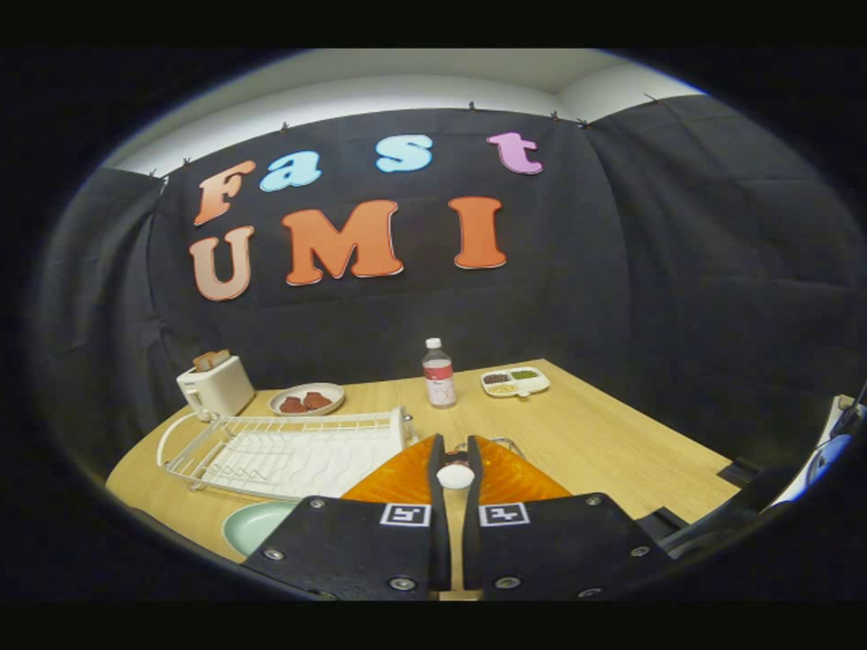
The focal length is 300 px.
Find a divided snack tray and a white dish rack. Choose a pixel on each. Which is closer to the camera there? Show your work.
Divided snack tray: at (517, 386), depth ≈ 67.5 cm
White dish rack: at (284, 459), depth ≈ 42.3 cm
Comparison: 42.3 < 67.5
Closer to the camera: white dish rack
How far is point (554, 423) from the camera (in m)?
0.510
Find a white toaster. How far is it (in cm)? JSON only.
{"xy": [216, 389], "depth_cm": 51.8}
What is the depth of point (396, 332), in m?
0.840
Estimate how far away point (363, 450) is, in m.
0.465
